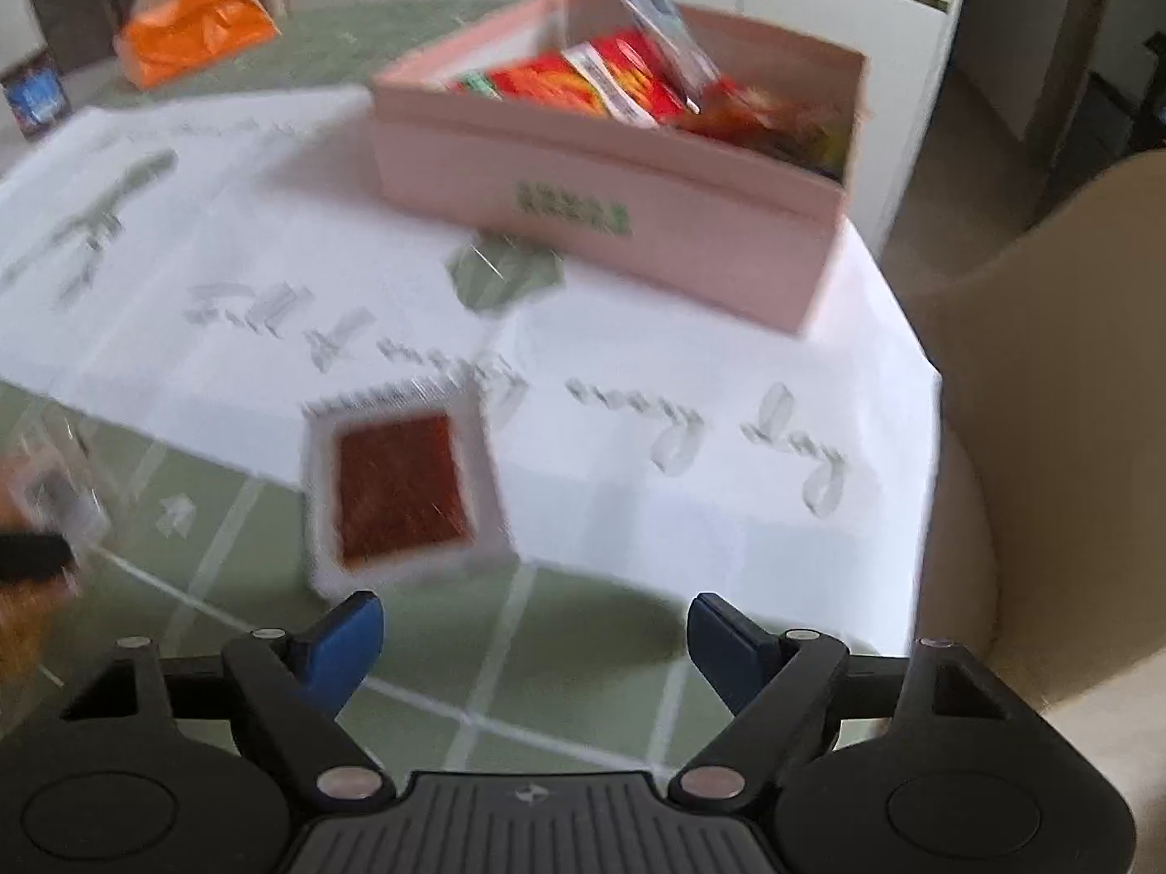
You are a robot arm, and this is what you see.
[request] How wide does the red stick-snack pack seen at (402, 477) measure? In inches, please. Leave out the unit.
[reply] 2.4
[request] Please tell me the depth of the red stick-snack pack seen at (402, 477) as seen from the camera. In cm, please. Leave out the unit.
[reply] 18.9
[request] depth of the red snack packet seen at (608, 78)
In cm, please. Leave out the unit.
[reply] 26.4
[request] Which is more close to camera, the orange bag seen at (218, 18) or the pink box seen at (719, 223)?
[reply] pink box
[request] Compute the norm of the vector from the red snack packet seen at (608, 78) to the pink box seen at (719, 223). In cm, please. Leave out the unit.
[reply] 12.8
